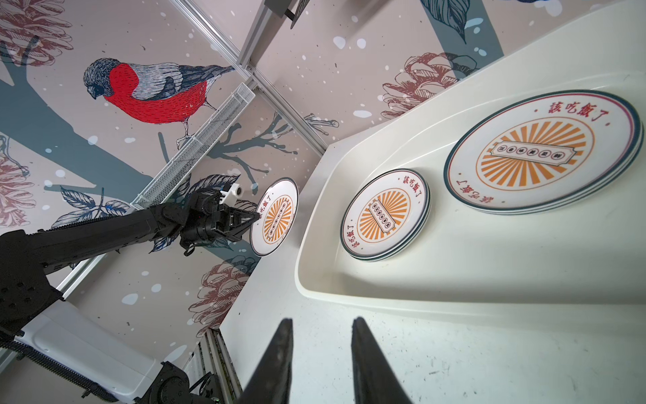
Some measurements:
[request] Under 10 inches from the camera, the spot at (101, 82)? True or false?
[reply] false
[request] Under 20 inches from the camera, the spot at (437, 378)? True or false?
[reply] true
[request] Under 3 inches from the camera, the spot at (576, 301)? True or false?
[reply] false
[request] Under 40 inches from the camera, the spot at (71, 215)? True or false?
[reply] true
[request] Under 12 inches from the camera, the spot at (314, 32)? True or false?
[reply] false
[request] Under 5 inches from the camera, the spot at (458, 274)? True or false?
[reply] false
